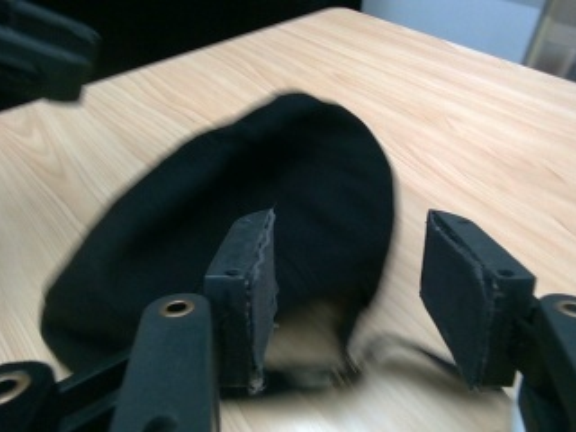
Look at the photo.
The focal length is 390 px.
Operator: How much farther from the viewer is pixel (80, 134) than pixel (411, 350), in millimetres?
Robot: 159 millimetres, approximately.
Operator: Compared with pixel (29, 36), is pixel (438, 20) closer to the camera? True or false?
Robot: false
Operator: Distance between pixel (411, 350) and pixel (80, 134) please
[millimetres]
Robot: 328 millimetres or so.
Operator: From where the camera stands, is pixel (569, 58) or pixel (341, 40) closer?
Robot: The nearer one is pixel (341, 40).
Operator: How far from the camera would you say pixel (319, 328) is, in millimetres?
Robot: 213 millimetres from the camera.
